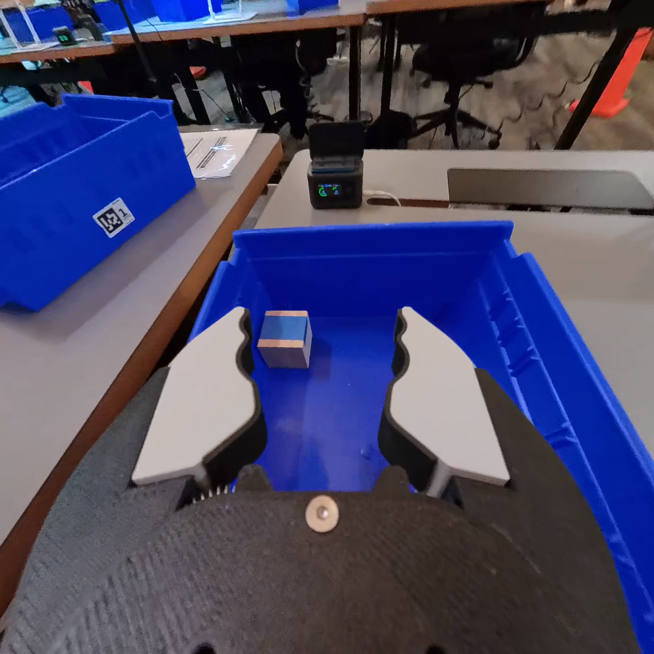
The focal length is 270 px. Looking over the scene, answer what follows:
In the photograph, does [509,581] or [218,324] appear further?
[218,324]

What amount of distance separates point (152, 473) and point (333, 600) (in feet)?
0.146

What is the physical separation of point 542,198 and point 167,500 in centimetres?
51.2

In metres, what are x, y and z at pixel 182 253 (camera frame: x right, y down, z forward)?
(-0.173, -0.088, 0.329)

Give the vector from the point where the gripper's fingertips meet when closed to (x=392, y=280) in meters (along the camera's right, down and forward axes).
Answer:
(0.060, -0.033, 0.101)

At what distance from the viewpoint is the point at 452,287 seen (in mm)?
249

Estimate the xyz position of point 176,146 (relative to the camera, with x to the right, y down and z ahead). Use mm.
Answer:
(-199, -238, 362)

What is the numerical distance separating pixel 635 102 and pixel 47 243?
3633 millimetres

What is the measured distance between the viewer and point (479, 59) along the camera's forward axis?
1456 millimetres

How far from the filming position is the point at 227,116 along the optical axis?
2.509 meters

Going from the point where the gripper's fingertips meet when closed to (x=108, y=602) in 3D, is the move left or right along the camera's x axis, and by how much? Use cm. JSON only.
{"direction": "left", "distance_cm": 3.1}

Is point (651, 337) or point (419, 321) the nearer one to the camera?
point (419, 321)

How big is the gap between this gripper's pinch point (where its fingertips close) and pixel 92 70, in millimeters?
2281

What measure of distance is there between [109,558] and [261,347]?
183 millimetres

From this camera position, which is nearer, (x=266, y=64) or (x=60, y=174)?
(x=60, y=174)

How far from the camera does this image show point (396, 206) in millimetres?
403

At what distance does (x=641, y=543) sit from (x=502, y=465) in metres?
0.111

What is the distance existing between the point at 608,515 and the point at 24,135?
0.679m

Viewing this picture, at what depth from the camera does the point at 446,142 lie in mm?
1965

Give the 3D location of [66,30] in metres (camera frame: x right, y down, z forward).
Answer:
(-1.298, -1.482, 1.369)

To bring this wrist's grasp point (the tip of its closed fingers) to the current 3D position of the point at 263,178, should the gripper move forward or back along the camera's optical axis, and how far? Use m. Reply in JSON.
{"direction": "forward", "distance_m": 0.311}

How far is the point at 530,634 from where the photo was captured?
3.8cm

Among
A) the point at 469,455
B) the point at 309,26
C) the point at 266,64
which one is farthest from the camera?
the point at 266,64

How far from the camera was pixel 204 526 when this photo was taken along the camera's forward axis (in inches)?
1.90

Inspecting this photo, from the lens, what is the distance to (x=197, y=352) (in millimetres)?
95

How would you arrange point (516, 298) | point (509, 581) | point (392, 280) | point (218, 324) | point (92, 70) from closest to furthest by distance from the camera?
1. point (509, 581)
2. point (218, 324)
3. point (516, 298)
4. point (392, 280)
5. point (92, 70)

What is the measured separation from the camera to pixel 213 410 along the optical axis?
0.243ft
